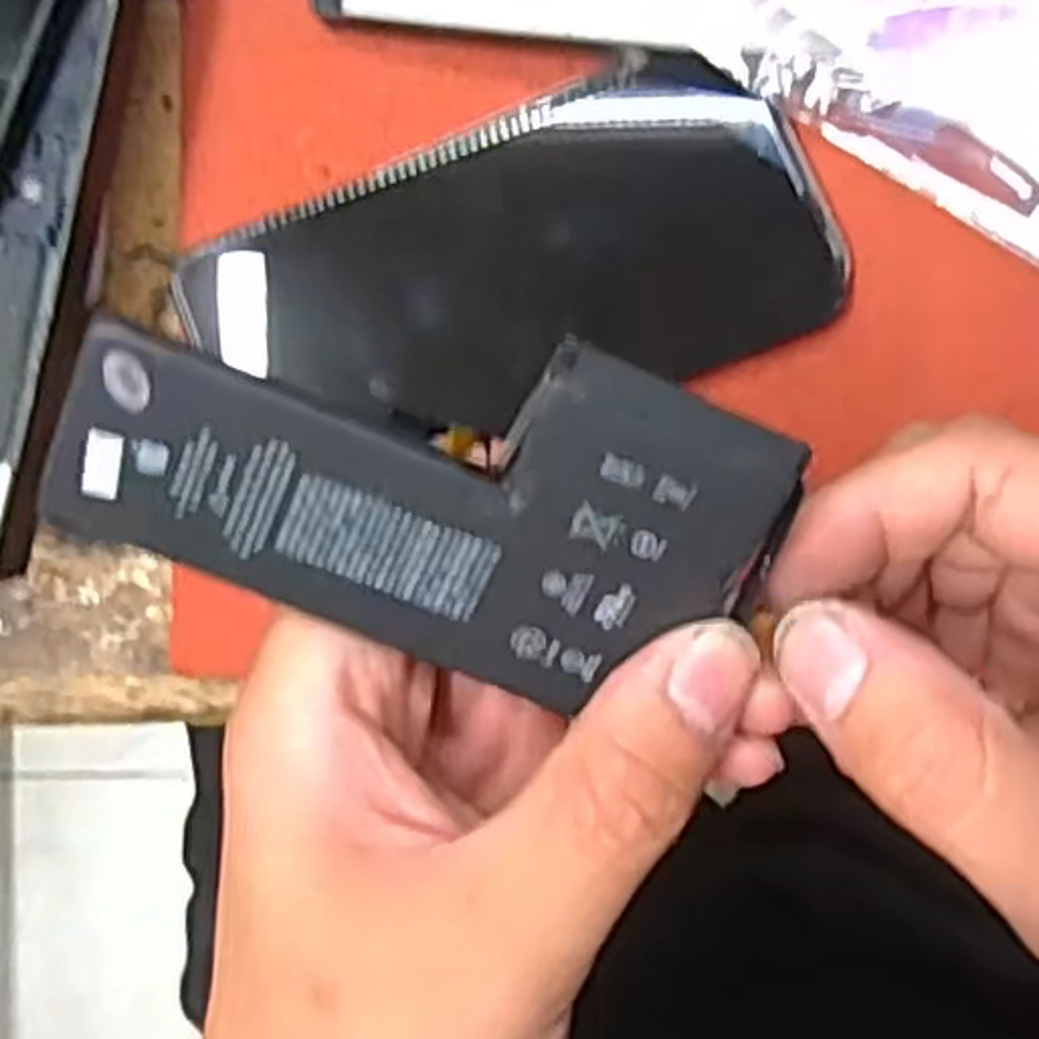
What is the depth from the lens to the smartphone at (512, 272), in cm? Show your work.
Edge pixels: (187, 343), (788, 125)
True size across the view ≈ 15.5 cm
Size in pixels = √((788 - 187)² + (343 - 125)²) = 639 px
Focal length ≈ 1240 px
Distance = focal length × true size / size in pixels = 1240 × 15.5 / 639 = 30.1 cm
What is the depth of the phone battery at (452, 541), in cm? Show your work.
Edge pixels: (80, 353), (752, 595)
True size across the view ≈ 11.3 cm
Size in pixels = √((752 - 80)² + (595 - 353)²) = 714 px
Distance = focal length × true size / size in pixels = 1240 × 11.3 / 714 = 19.6 cm
